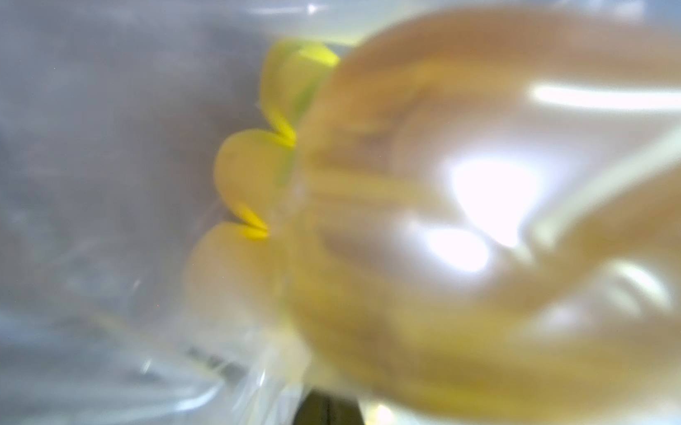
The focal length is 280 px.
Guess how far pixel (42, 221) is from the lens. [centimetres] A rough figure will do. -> 6 cm
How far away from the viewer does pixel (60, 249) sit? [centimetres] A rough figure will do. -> 7 cm
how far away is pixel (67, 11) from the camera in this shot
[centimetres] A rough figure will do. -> 6 cm
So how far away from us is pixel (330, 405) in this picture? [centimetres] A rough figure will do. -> 7 cm
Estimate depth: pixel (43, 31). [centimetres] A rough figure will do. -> 6 cm
